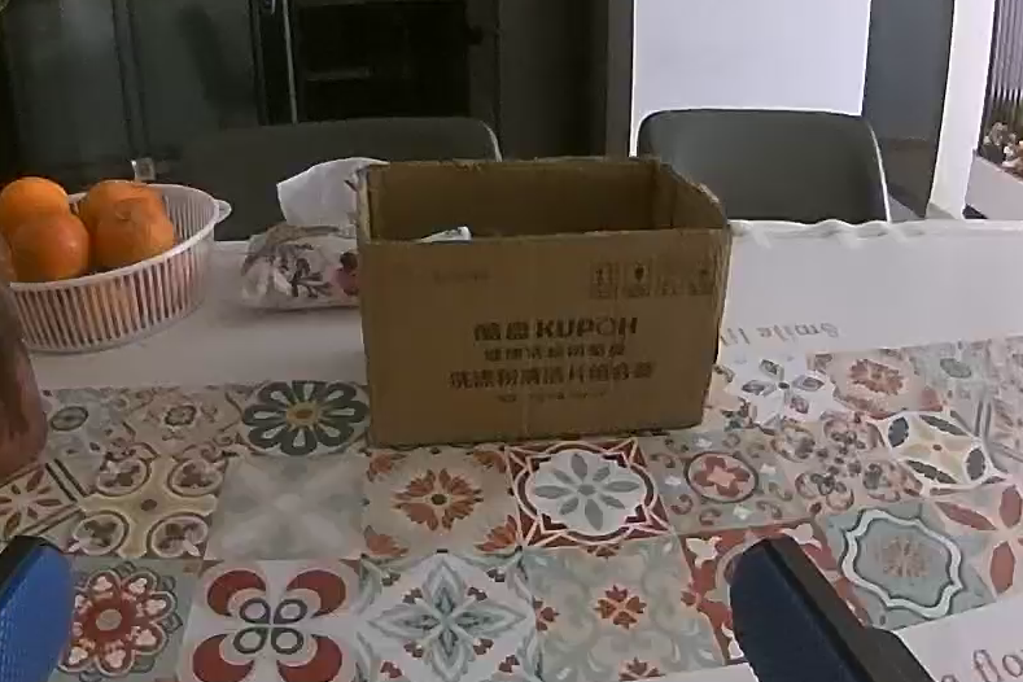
how wide the open brown cardboard box is?
23.0 cm

between the open brown cardboard box and the floral soft pouch which is further from camera
The floral soft pouch

